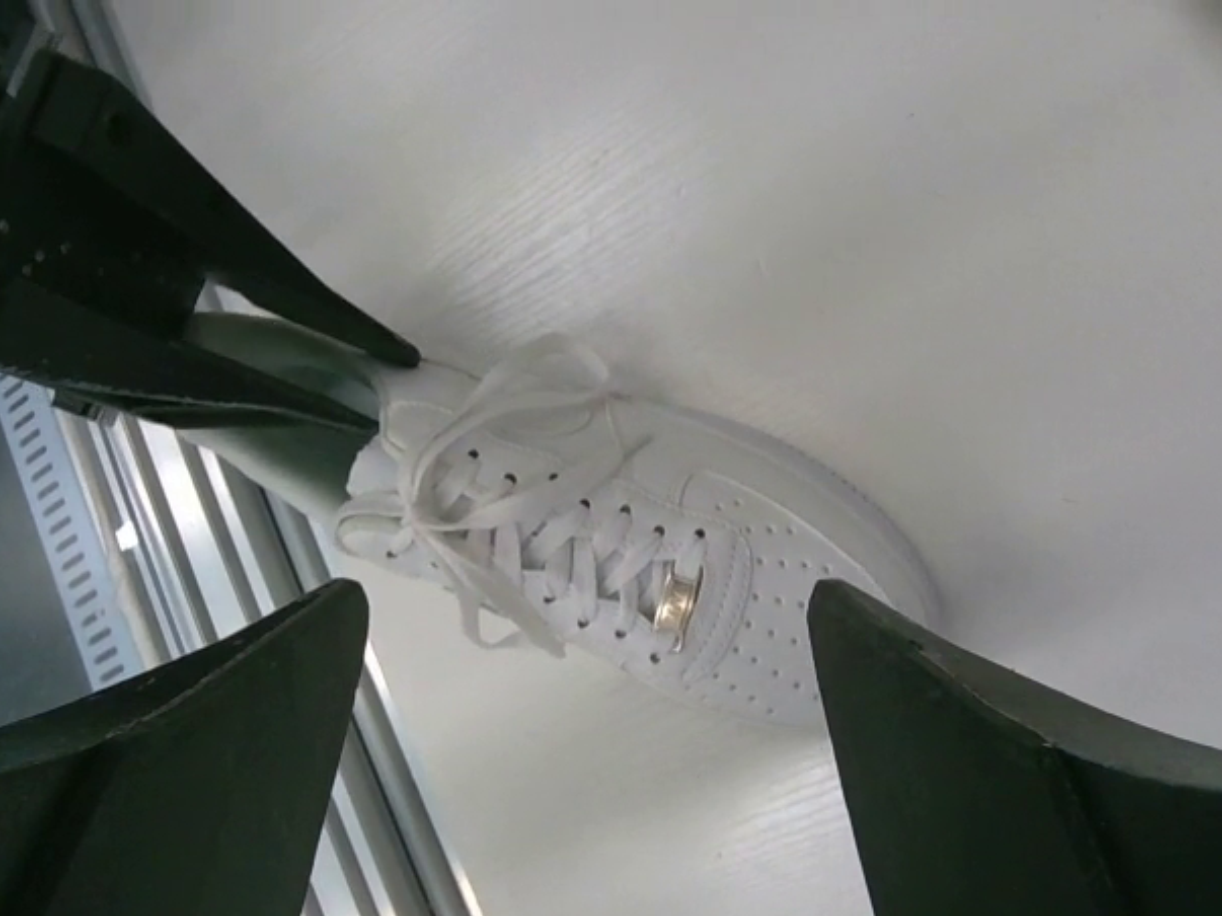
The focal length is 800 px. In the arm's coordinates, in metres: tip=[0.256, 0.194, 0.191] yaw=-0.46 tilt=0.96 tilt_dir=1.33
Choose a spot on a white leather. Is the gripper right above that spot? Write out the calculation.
White leather: pixel (783, 525)
Spot straight below the gripper: (686, 575)
Offset right in the picture ≈ 0.029 m
Offset up in the picture ≈ 0.016 m
Picture right, in the arm's axes = (cos(yaw), sin(yaw)) = (cos(-0.46), sin(-0.46)) = (0.896, -0.444)
Picture up, in the arm's axes = (-sin(yaw), cos(yaw)) = (0.444, 0.896)
Move = offset right × picture right + offset up × picture up = 0.029 × (0.896, -0.444) + 0.016 × (0.444, 0.896) = (0.033, 0.001) m
New position = tip + move = (0.256, 0.194) + (0.033, 0.001) = (0.289, 0.195) m
Length of the move = √(0.033² + 0.001²) = 0.033 m
Lined up (within 0.02 m)? 0.033 ≥ 0.02, so no
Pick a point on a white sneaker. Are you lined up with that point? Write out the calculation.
White sneaker: pixel (649, 536)
Spot straight below the gripper: (686, 575)
Offset right in the picture ≈ -0.012 m
Offset up in the picture ≈ 0.012 m
Picture right, in the arm's axes = (cos(yaw), sin(yaw)) = (cos(-0.46), sin(-0.46)) = (0.896, -0.444)
Picture up, in the arm's axes = (-sin(yaw), cos(yaw)) = (0.444, 0.896)
Move = offset right × picture right + offset up × picture up = -0.012 × (0.896, -0.444) + 0.012 × (0.444, 0.896) = (-0.005, 0.016) m
New position = tip + move = (0.256, 0.194) + (-0.005, 0.016) = (0.251, 0.210) m
Length of the move = √((-0.005)² + 0.016²) = 0.017 m
Lined up (within 0.02 m)? 0.017 < 0.02, so yes
